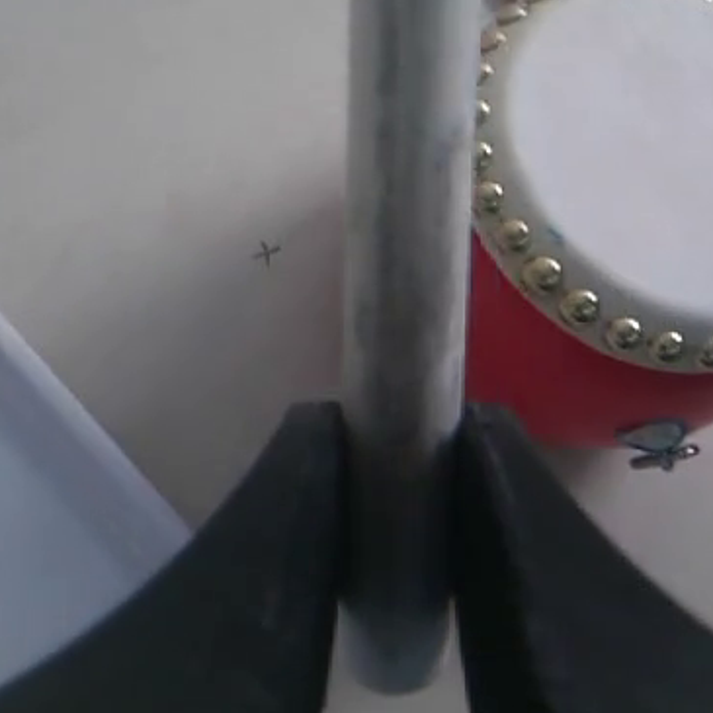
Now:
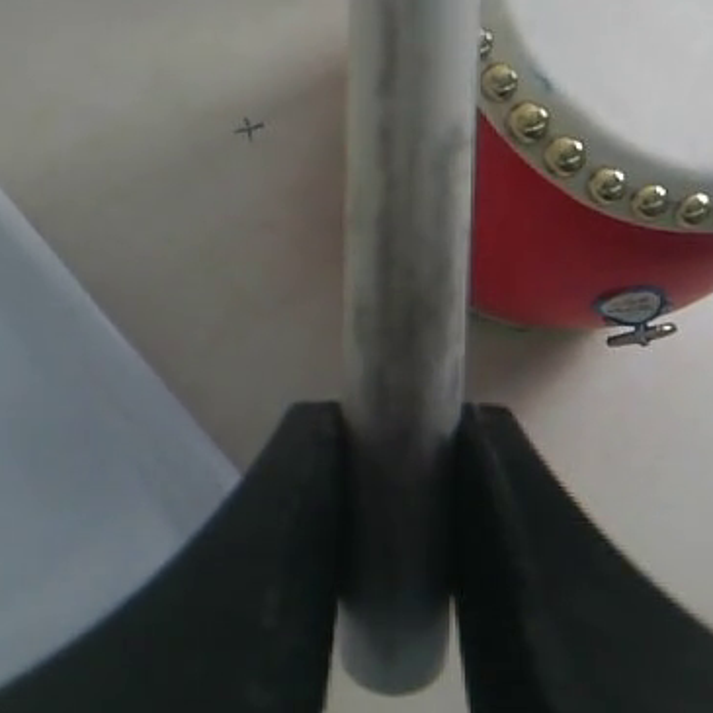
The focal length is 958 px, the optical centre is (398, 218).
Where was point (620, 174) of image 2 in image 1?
[635, 323]
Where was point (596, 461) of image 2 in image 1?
hidden
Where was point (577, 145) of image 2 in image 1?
[591, 297]
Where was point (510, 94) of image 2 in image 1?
[524, 248]
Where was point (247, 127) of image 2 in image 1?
[264, 252]
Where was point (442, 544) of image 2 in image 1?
on the gripper
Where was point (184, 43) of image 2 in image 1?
[199, 169]
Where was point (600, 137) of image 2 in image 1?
[614, 289]
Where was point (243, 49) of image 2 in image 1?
[256, 170]
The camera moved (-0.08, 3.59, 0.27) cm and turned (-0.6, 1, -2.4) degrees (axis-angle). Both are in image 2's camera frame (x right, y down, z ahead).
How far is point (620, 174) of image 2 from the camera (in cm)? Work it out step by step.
Match in image 1: (635, 323)
Lens distortion: small
With the camera's turn undone = (635, 323) rotated by (0.6, -1, 2.4) degrees = (613, 322)
Shift in y = 322 - 174 = 148 px
Pixels from centre = 322 - 218 = 104 px
Depth = (focal length * move down - pixels from centre * move ahead) / shift = (958 * 3.59 - 104 * 0.27) / 148 = (3439.22 - 28.08) / 148 = 3411.14 / 148 = 23.0 cm
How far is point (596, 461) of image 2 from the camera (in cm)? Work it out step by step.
Match in image 1: hidden, so can't triangulate
Depth: about 31.0 cm
